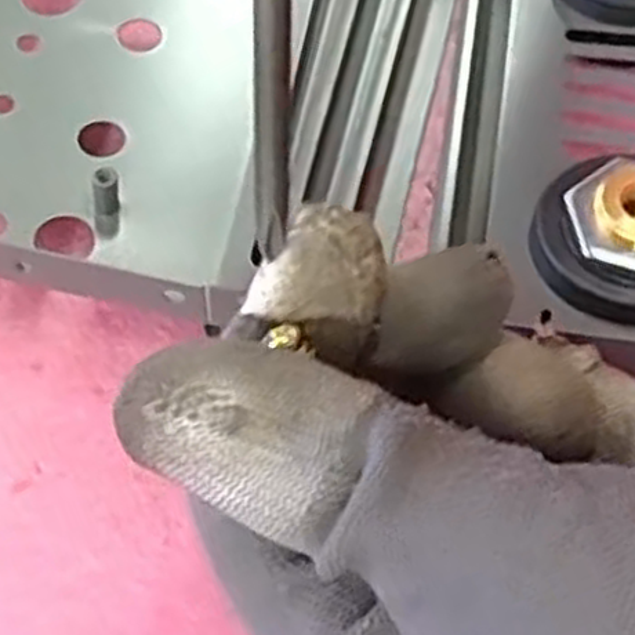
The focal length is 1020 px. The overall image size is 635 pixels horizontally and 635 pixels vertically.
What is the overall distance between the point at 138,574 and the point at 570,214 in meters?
0.113

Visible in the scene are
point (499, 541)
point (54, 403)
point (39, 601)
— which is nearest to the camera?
point (499, 541)

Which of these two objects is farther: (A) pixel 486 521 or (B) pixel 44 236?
(B) pixel 44 236

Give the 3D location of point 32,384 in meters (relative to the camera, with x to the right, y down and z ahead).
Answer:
(-0.062, 0.014, 0.217)

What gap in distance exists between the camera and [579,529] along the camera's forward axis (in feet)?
0.401

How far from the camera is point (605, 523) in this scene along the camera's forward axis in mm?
123

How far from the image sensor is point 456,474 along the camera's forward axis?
12.8 centimetres

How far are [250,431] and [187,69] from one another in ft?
0.466

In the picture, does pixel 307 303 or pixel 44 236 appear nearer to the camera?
pixel 307 303

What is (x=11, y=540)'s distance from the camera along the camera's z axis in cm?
19.9

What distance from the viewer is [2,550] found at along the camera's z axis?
0.649ft

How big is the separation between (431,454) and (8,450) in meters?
0.111

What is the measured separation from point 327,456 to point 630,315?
10.0cm

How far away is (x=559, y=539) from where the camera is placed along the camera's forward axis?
0.122m

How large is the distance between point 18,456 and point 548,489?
122mm

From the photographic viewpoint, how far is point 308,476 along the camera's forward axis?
0.430 ft

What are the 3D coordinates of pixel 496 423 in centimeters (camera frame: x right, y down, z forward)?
(2.7, 1.6, 15.6)

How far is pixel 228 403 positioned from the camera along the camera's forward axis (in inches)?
5.24

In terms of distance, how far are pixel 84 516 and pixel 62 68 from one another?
0.108 meters

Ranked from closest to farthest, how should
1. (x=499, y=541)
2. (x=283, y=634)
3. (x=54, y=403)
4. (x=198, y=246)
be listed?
(x=499, y=541), (x=283, y=634), (x=54, y=403), (x=198, y=246)

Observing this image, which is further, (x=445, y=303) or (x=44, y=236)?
(x=44, y=236)

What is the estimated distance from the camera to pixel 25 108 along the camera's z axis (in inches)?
9.24

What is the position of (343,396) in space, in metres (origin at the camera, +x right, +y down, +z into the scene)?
(0.003, 0.011, 0.136)
